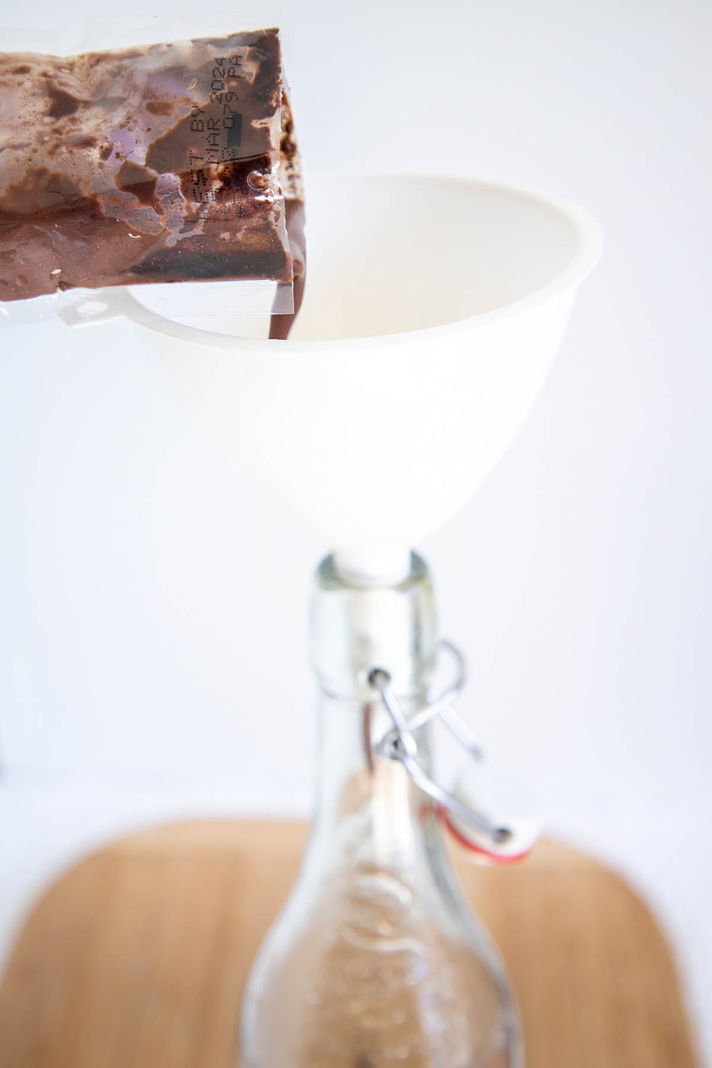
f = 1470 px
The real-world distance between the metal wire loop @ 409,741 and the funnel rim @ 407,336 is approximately 13.2 cm.
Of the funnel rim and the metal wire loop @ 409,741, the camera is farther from the metal wire loop.
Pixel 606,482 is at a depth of 55.6 cm.
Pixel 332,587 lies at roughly 40.2 cm from the camera.
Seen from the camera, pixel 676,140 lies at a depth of 47.8 cm.
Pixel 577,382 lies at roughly 52.9 cm from the camera.
